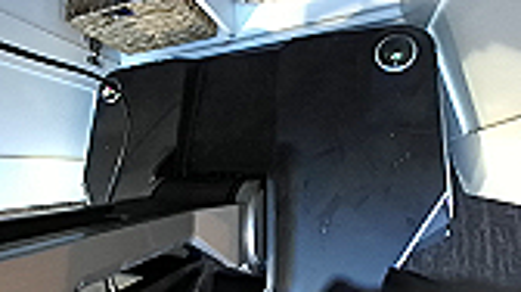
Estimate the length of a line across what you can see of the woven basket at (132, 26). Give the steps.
Physical size ≈ 32.6 cm
Endpoints: (75, 26), (215, 26)
Size in the image = 215 - 75 = 140 px
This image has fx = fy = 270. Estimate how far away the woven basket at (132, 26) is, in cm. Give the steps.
Depth = focal length × physical size / size in the image = 270 × 32.6 / 140 = 62.9 cm
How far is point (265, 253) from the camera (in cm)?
37.0
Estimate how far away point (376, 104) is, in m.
0.391
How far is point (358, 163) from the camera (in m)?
0.386
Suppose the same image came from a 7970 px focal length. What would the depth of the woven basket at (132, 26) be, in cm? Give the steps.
Depth = focal length × physical size / size in the image = 7970 × 32.6 / 140 = 1855.9 cm
